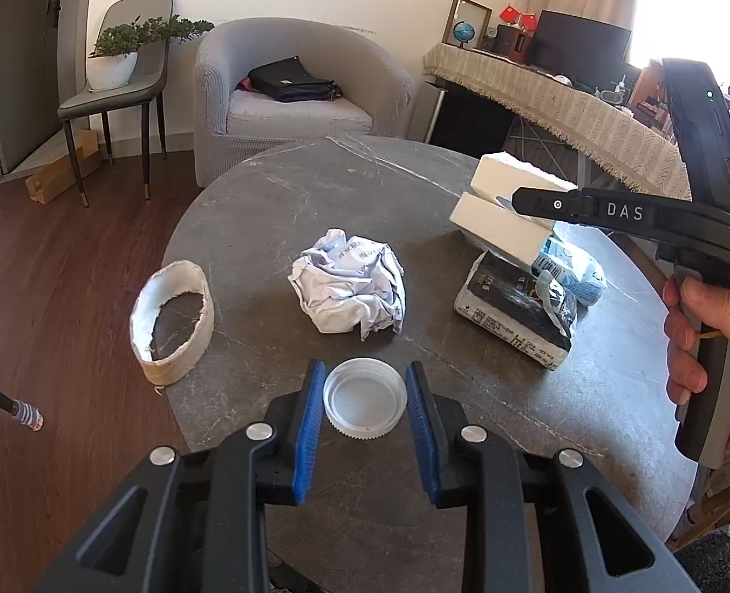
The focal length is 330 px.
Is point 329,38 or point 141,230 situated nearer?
point 141,230

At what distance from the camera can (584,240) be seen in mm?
320

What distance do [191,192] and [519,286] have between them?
1.27 metres

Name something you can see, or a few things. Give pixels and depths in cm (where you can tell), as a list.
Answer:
- black torn packet (516, 300): 17.0 cm
- crumpled paper ball (349, 288): 14.3 cm
- tape roll (173, 313): 14.6 cm
- white bottle cap (365, 396)
- cloth-covered desk (571, 111): 76.2 cm

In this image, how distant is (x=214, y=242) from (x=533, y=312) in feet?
0.63

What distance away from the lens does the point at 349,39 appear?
1041mm

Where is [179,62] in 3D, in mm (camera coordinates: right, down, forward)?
(-815, -1016, 1012)

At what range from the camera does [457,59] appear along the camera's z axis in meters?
1.19

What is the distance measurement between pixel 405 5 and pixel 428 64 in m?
0.35

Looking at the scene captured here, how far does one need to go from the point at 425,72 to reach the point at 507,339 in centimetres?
172.8

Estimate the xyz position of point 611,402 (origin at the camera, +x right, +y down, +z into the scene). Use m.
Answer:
(0.158, 0.070, 0.162)

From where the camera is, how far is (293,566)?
84 mm

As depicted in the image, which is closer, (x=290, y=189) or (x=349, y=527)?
(x=349, y=527)

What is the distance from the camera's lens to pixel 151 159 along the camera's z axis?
124.9cm

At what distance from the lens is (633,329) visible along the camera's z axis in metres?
0.22

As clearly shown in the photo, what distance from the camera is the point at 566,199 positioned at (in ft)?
0.51

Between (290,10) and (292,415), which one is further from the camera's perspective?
(290,10)

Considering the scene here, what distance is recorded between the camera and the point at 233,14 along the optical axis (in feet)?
3.13
